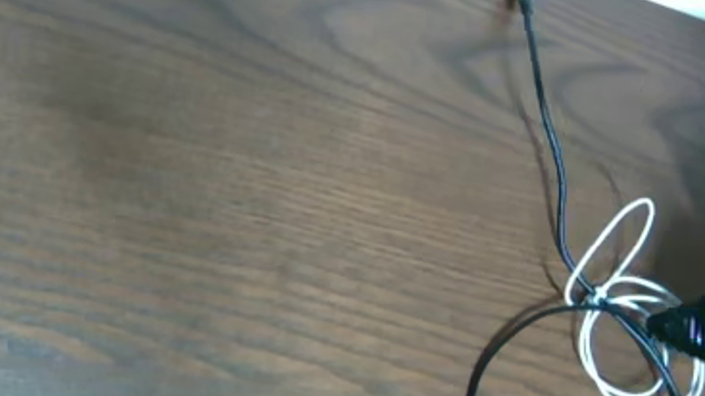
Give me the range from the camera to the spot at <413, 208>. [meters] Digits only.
0.446

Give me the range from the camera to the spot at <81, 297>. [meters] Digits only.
0.344

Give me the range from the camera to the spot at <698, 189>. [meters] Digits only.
0.561

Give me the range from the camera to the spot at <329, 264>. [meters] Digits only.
0.411

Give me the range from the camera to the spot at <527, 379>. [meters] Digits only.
0.456

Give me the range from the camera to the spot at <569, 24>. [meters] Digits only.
0.538

